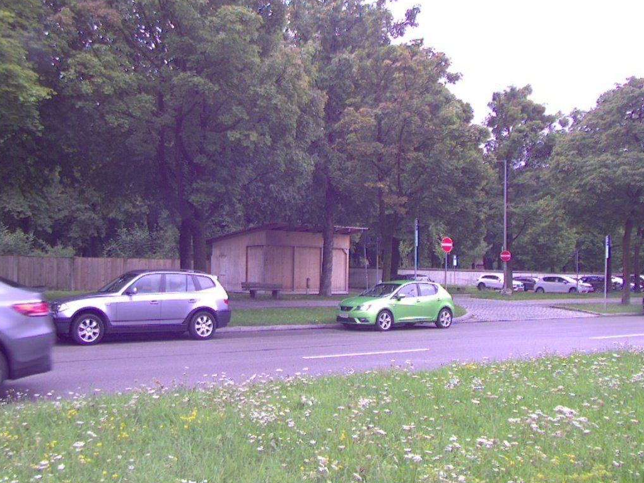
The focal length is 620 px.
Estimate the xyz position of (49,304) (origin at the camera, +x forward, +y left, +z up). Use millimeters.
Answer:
(6597, 3036, -674)

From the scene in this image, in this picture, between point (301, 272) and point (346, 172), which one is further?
point (301, 272)

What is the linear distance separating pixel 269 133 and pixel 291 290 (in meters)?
13.6

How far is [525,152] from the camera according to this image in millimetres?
43837

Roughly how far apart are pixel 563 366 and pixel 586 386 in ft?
4.83

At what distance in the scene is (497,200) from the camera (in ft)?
171

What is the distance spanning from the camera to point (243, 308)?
2020 centimetres

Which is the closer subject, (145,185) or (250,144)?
(250,144)

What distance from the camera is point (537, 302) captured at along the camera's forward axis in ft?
103

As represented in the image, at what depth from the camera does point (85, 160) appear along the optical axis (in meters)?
24.8

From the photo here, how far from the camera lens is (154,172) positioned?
2182 cm

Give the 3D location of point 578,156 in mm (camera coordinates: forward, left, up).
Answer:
(32420, -12435, 3992)

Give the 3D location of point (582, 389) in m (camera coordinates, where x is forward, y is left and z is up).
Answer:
(6.86, -2.70, -1.50)

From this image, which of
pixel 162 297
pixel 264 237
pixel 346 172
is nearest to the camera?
pixel 162 297

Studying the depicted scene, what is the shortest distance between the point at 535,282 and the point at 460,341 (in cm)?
3680

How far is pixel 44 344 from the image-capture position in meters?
6.51

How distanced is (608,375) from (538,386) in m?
0.90

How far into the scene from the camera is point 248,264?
116 feet

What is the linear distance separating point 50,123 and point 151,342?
12369 millimetres

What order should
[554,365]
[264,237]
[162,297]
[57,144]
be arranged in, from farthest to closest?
[264,237]
[57,144]
[162,297]
[554,365]

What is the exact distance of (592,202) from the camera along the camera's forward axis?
32676 mm

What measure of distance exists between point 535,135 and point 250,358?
3844 cm

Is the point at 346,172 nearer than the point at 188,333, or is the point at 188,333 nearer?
the point at 188,333
